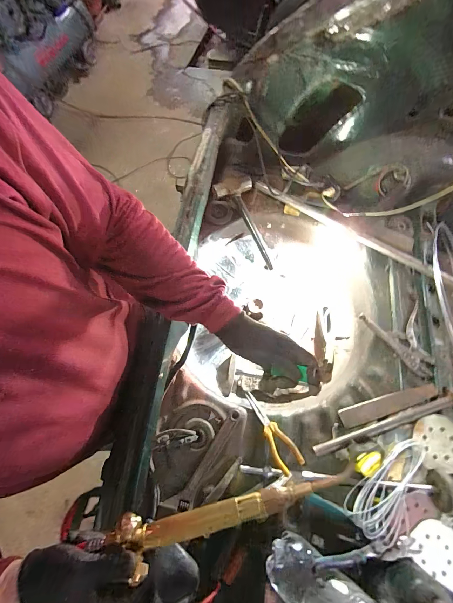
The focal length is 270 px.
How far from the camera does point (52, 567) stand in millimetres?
309

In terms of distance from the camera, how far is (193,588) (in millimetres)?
530

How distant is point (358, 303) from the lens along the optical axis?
0.880m

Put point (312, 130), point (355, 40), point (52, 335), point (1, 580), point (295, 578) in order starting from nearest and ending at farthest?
point (52, 335) < point (1, 580) < point (295, 578) < point (355, 40) < point (312, 130)

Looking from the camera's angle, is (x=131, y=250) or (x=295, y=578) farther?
(x=295, y=578)

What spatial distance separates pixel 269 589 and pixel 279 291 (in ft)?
2.599

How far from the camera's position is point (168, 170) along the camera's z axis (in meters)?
2.139

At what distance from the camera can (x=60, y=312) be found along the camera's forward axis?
276 millimetres

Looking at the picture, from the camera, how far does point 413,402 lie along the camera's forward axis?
679 millimetres

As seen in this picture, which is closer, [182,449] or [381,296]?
[182,449]

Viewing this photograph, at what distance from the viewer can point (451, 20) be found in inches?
22.65

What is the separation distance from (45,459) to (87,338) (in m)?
0.154

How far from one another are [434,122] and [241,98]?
55.6 cm

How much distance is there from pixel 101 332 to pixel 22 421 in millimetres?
129

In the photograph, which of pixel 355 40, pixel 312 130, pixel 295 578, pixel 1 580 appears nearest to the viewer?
pixel 1 580

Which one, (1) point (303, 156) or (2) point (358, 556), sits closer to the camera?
(2) point (358, 556)

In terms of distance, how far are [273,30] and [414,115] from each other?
449 mm

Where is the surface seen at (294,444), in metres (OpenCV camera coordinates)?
(0.164, 0.344, 0.652)

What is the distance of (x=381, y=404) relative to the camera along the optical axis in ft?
2.238

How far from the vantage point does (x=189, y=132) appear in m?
2.364

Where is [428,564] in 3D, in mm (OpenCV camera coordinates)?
(410, 536, 553)

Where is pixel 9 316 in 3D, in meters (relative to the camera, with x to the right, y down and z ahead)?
(-0.181, 0.012, 0.227)

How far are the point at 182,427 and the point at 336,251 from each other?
71.3 cm
